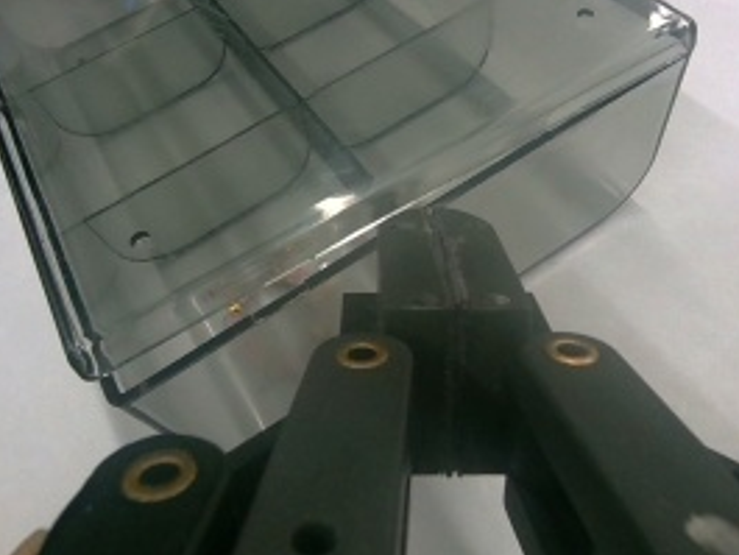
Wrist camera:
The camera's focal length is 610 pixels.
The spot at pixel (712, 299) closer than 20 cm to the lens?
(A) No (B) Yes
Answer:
B
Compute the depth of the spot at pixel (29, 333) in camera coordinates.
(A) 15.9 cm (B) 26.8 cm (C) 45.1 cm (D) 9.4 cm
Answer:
A
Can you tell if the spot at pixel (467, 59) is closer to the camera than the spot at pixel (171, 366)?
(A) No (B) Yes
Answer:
A
